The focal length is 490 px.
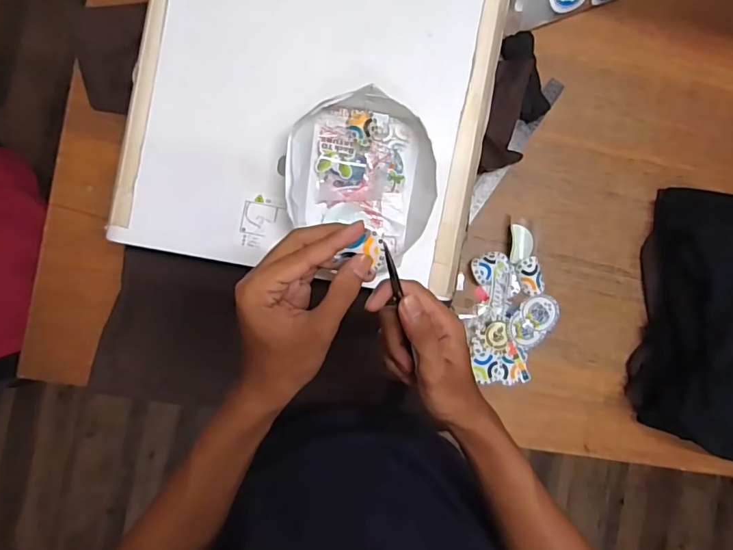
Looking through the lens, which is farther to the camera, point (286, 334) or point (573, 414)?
point (573, 414)

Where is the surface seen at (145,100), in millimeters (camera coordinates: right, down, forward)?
(-247, -196, 561)

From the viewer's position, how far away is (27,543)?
1.471 meters

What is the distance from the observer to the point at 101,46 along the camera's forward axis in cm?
70.7

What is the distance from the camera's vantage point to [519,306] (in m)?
0.732

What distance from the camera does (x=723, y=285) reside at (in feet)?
2.026

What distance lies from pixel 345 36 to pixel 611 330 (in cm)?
57.9

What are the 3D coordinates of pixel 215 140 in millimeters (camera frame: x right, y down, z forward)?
(-171, -154, 566)

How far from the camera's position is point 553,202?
736mm

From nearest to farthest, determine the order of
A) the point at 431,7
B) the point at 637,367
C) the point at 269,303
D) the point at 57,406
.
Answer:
1. the point at 269,303
2. the point at 431,7
3. the point at 637,367
4. the point at 57,406

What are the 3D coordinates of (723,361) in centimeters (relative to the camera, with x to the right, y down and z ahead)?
(47.0, 11.4, 61.4)

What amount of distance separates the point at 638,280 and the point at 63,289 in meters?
0.856

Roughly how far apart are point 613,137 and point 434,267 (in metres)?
0.406

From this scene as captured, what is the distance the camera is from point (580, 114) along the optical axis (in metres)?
0.745

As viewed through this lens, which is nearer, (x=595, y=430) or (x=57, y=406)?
(x=595, y=430)

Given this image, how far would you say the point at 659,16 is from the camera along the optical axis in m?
0.736

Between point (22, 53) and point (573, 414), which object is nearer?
point (573, 414)

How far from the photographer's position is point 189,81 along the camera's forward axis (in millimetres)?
564

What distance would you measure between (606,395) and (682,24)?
593 millimetres

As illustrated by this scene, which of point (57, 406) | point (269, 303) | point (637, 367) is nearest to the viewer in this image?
point (269, 303)

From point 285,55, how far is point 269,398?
401 millimetres

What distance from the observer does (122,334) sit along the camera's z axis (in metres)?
0.688

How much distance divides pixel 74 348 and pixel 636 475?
1626 mm
